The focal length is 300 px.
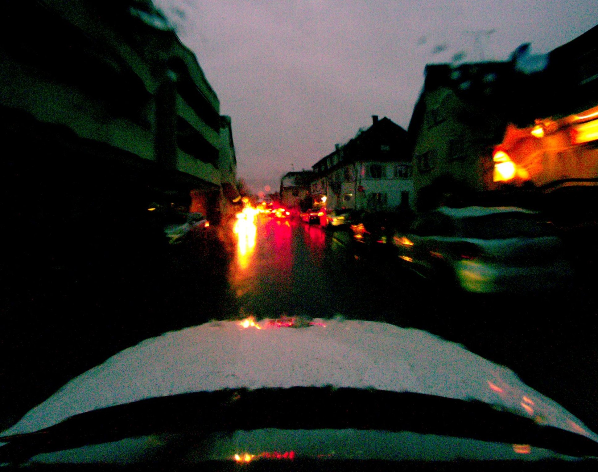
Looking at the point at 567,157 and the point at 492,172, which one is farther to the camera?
the point at 492,172

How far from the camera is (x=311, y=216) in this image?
28832 mm

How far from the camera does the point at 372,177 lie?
37.3 meters

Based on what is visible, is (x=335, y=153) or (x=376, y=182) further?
(x=335, y=153)

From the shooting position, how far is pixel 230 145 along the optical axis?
30.8m

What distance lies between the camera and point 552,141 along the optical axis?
34.5ft

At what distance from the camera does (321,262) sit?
8.41m

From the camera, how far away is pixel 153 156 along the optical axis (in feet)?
41.9

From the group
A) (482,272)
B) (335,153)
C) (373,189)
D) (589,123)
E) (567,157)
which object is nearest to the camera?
(482,272)

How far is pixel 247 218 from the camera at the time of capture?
42392mm

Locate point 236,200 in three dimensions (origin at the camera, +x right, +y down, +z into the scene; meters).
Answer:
(-13.56, -7.57, 63.36)

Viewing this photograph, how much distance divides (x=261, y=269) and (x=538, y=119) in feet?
33.1

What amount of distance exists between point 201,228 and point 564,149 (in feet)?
48.6

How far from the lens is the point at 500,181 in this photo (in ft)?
48.4

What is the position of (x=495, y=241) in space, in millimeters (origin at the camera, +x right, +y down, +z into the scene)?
(2581, 52, 4099)

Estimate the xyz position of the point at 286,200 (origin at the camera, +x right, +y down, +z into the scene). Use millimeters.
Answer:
(-3052, -8336, 69362)

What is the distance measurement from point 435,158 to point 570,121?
1037 cm

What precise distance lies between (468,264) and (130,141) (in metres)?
11.8

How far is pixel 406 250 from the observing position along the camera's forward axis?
6204 mm

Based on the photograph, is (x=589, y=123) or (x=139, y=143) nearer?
(x=589, y=123)

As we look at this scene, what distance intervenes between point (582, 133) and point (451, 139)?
8570 mm

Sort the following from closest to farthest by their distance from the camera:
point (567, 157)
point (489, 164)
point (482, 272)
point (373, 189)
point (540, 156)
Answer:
point (482, 272) < point (540, 156) < point (567, 157) < point (489, 164) < point (373, 189)

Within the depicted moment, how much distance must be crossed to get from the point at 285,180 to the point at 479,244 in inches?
2668
